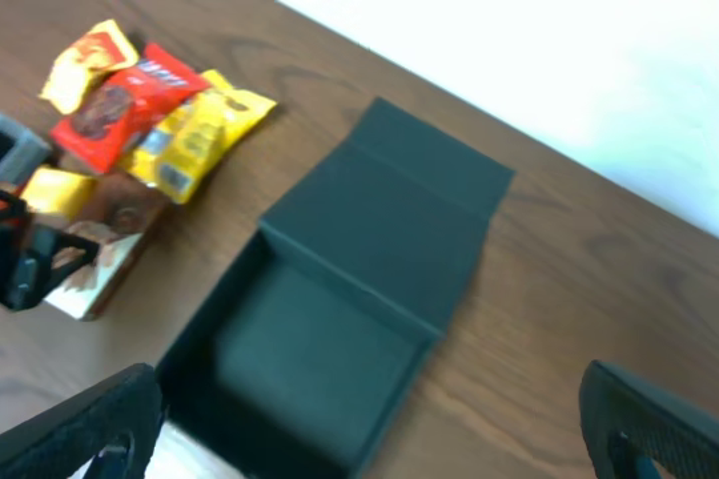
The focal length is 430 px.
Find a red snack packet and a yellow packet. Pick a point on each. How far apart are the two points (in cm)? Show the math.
Red snack packet: pixel (144, 92), depth ≈ 49.3 cm
Yellow packet: pixel (197, 133), depth ≈ 48.6 cm
Offset in the image plane ≈ 8.2 cm
Depth offset = 49.3 - 48.6 = 0.7 cm
Total distance = √(offset in the image plane² + depth offset²) = √(8.2² + 0.7²) = 8.2 cm
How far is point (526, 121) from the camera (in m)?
0.55
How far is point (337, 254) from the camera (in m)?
0.41
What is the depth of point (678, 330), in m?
0.48
